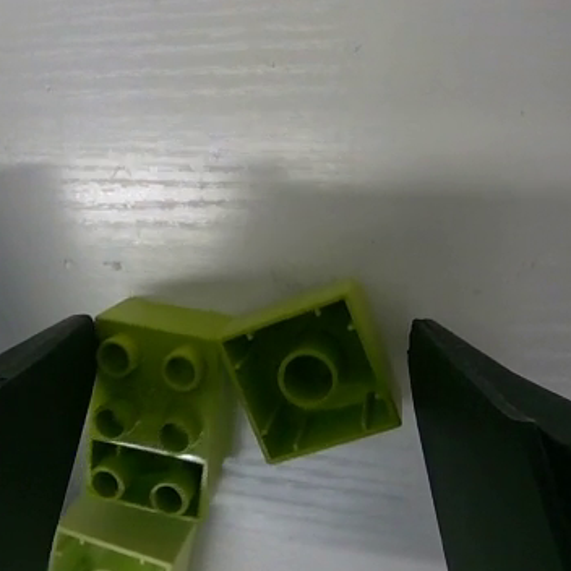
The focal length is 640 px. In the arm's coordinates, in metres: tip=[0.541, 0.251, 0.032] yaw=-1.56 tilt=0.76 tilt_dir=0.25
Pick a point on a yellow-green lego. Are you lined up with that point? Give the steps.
Yellow-green lego: at (305, 362)
Spot straight below the gripper: (250, 333)
Gap right in the picture ~ 0.014 m
Gap up in the picture ~ -0.004 m
Picture right, in the arm's axes = (cos(yaw), sin(yaw)) = (cos(-1.56), sin(-1.56)) = (0.011, -1.000)
Picture up, in the arm's axes = (-sin(yaw), cos(yaw)) = (1.000, 0.011)
Move = gap right * picture right + gap up * picture up = 0.014 * (0.011, -1.000) + (-0.004) * (1.000, 0.011) = (-0.004, -0.014) m
Goal = tip + move = (0.541, 0.251) + (-0.004, -0.014) = (0.537, 0.237) m
Length of the move = sqrt((-0.004)**2 + (-0.014)**2) = 0.015 m
Lined up (within 0.02 m)? 0.015 < 0.02, so yes
